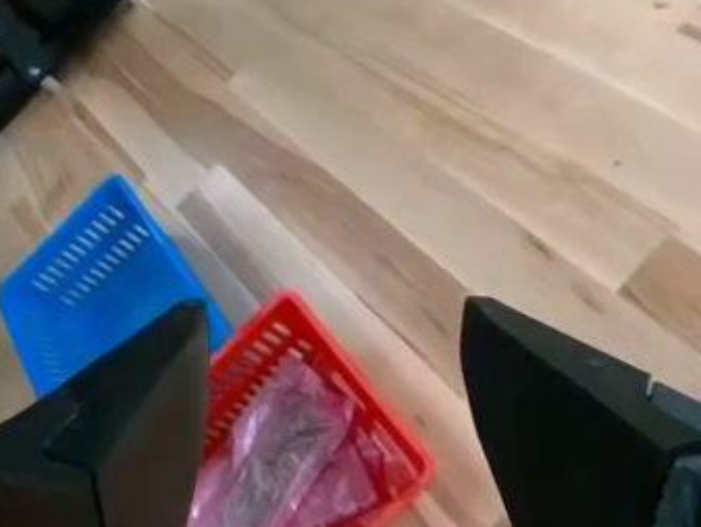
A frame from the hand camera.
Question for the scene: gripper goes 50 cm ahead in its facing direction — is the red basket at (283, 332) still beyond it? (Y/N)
N.
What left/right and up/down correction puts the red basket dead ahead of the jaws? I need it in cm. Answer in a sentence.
Lining the jaws up with the red basket requires a translation of 1.0 cm left and 12.5 cm down.
